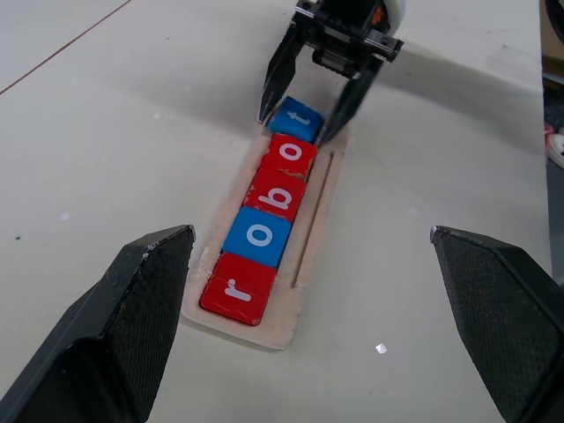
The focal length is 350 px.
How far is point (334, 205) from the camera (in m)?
0.225
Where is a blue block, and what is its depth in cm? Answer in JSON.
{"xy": [259, 233], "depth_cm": 19.7}
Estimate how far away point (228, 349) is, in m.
0.170
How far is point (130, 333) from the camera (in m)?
0.063
